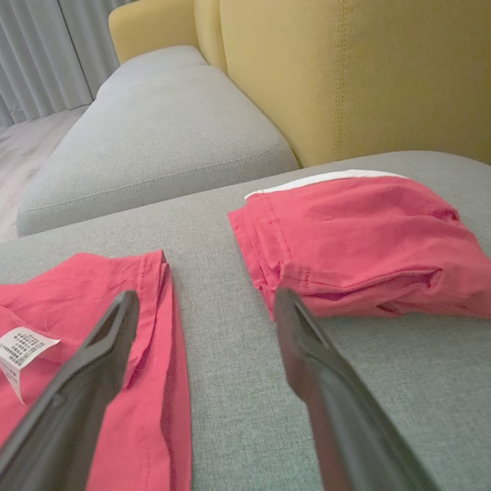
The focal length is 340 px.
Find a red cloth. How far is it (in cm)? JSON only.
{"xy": [360, 241], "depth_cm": 21.6}
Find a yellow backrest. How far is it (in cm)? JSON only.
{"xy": [375, 76], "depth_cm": 46.4}
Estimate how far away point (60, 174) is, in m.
0.66
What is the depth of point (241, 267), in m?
0.28
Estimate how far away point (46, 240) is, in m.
0.41
